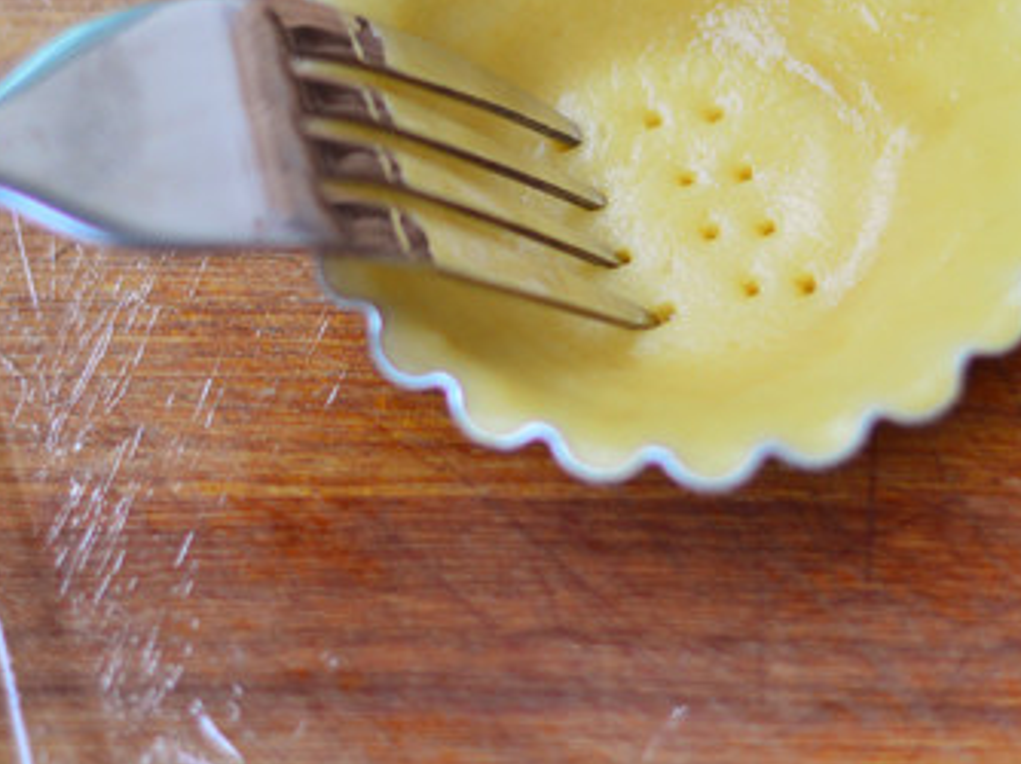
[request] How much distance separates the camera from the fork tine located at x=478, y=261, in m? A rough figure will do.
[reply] 0.29 metres.
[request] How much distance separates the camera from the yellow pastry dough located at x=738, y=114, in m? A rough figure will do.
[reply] 0.32 metres.
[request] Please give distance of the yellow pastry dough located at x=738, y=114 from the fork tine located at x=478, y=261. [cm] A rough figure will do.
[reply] 4 centimetres.
